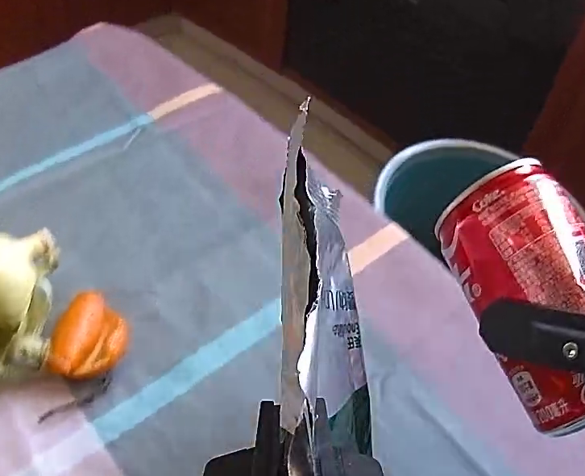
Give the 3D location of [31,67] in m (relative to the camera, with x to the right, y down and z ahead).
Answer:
(-0.267, -0.183, 0.441)

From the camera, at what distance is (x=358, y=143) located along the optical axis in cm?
114.7

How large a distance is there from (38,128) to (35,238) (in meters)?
0.176

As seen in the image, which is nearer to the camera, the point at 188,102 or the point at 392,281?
the point at 392,281

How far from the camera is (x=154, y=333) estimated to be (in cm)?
26.5

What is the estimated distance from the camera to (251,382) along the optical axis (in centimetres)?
25.2

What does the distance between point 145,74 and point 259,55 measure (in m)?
0.854

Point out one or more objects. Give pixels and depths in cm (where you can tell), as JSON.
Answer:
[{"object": "checked tablecloth", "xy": [157, 189], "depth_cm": 33.7}, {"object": "silver snack bag", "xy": [321, 286]}, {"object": "red cola can", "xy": [524, 261], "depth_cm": 16.1}, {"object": "teal trash bin", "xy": [410, 194], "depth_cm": 50.6}]

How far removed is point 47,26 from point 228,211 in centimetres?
119.1

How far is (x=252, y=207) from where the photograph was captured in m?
0.333

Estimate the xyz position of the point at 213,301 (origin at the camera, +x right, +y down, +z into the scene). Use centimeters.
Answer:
(-4.6, 3.6, 28.2)

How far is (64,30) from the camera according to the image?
3.962 feet

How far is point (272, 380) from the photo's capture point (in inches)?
9.99

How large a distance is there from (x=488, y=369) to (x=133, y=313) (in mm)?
210

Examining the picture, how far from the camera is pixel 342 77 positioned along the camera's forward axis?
105.0 cm

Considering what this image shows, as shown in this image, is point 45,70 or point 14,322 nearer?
point 14,322

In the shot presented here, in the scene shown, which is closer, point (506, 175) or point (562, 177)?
point (506, 175)

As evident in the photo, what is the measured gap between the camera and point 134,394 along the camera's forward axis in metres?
0.239
